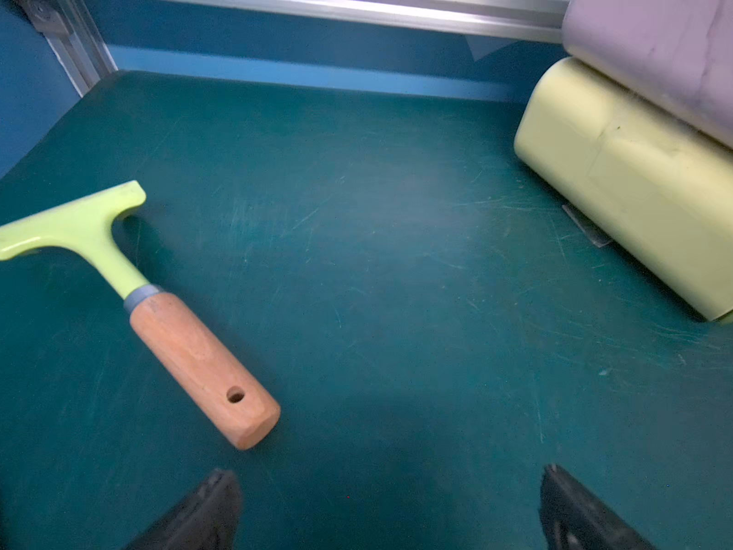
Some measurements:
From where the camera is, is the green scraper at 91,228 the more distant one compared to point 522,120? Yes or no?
No.
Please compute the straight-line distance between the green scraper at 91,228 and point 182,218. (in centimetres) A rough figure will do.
5 cm.
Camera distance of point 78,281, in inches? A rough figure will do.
7 in.
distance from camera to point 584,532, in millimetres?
65 mm.
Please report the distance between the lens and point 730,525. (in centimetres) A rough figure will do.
12 cm.
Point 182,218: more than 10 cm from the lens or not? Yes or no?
Yes.
